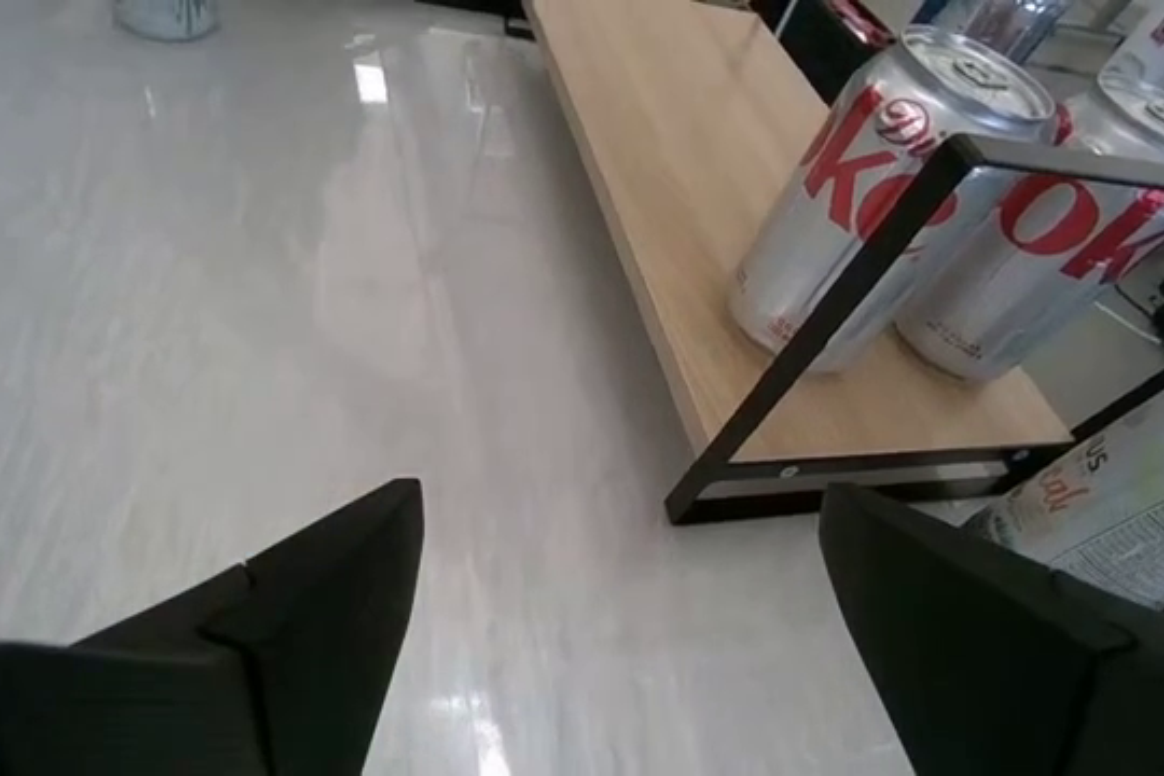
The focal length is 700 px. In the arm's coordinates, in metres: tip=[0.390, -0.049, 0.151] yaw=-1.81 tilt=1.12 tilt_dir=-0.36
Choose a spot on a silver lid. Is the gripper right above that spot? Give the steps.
Silver lid: pixel (994, 87)
Going straight down, the gripper lands at: (469, 773)
Error right in the picture ≈ 0.129 m
Error up in the picture ≈ 0.166 m
Picture right, in the arm's axes = (cos(yaw), sin(yaw)) = (cos(-1.81), sin(-1.81)) = (-0.237, -0.972)
Picture up, in the arm's axes = (-sin(yaw), cos(yaw)) = (0.972, -0.237)
Move = error right · picture right + error up · picture up = 0.129 · (-0.237, -0.972) + 0.166 · (0.972, -0.237) = (0.131, -0.165) m
New position = tip + move = (0.390, -0.049) + (0.131, -0.165) = (0.521, -0.214) m
Length of the move = √(0.131² + (-0.165)²) = 0.211 m
Lined up (within 0.02 m)? 0.211 ≥ 0.02, so no
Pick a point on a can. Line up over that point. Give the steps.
Can: pixel (936, 87)
Going straight down, the gripper lands at: (469, 773)
Error right in the picture ≈ 0.107 m
Error up in the picture ≈ 0.160 m
Picture right, in the arm's axes = (cos(yaw), sin(yaw)) = (cos(-1.81), sin(-1.81)) = (-0.237, -0.972)
Picture up, in the arm's axes = (-sin(yaw), cos(yaw)) = (0.972, -0.237)
Move = error right · picture right + error up · picture up = 0.107 · (-0.237, -0.972) + 0.160 · (0.972, -0.237) = (0.130, -0.142) m
New position = tip + move = (0.390, -0.049) + (0.130, -0.142) = (0.520, -0.191) m
Length of the move = √(0.130² + (-0.142)²) = 0.193 m
Lined up already (within 0.02 m)? 0.193 ≥ 0.02, so no
